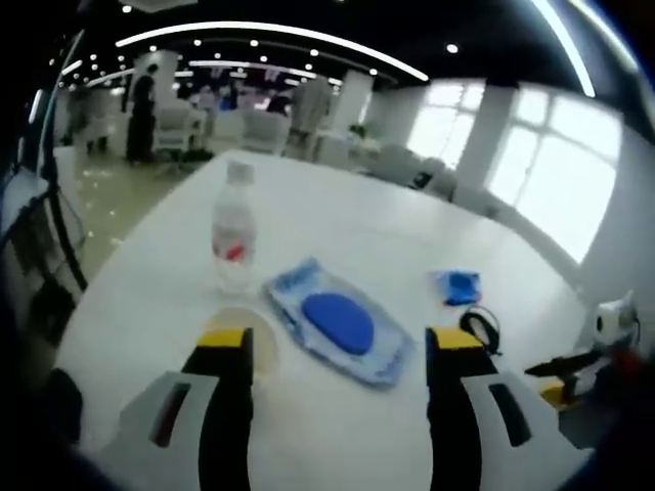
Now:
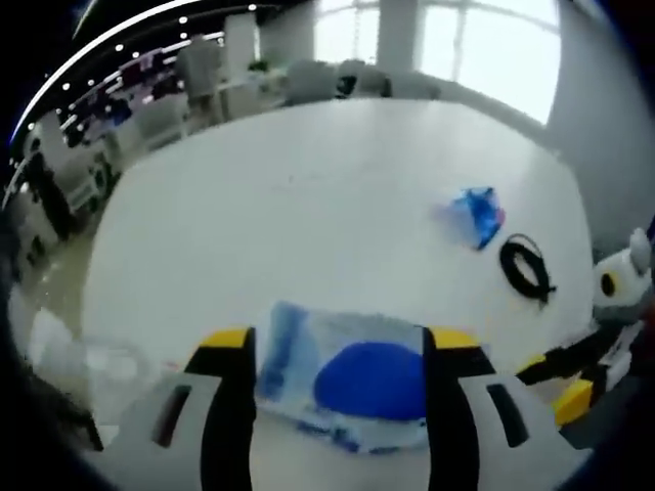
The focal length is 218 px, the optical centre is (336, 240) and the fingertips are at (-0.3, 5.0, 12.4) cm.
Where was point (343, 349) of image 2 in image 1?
[332, 292]
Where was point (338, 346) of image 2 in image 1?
[330, 289]
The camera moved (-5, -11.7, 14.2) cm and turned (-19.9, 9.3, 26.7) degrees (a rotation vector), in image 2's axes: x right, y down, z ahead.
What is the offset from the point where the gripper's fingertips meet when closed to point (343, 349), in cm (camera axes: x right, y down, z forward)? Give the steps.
In image 1: (332, 292)
Lens distortion: small
Without the rotation = (332, 292) rotated by (19.9, -9.3, -26.7) degrees = (304, 222)
Shift in y = 222 - 349 = -127 px
Pixels from centre = 222 - 240 = -18 px
Depth = (focal length × move down - pixels from centre × move ahead) / shift = (218 × (-11.7) - (-18) × 14.2) / (-127) = (-2550.6 - (-255.6)) / (-127) = -2295 / (-127) = 18.1 cm
Right of the camera ≈ 0.6 cm
Down from the camera ≈ 10.0 cm
Offset = (right, down, depth) - fingertips = (0.6, 10.0, 18.1) - (-0.3, 5.0, 12.4) = (0.9, 5.0, 5.7) cm
Between the fingers? no
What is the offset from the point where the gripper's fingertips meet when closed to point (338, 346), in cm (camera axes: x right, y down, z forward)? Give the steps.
In image 1: (330, 289)
Lens distortion: small
Without the rotation = (330, 289) rotated by (19.9, -9.3, -26.7) degrees = (301, 221)
Shift in y = 221 - 346 = -125 px
Pixels from centre = 221 - 240 = -19 px
Depth = (focal length × move down - pixels from centre × move ahead) / shift = (218 × (-11.7) - (-19) × 14.2) / (-125) = (-2550.6 - (-269.8)) / (-125) = -2280.8 / (-125) = 18.2 cm
Right of the camera ≈ 0.2 cm
Down from the camera ≈ 9.7 cm
Offset = (right, down, depth) - fingertips = (0.2, 9.7, 18.2) - (-0.3, 5.0, 12.4) = (0.5, 4.7, 5.8) cm
Between the fingers? no
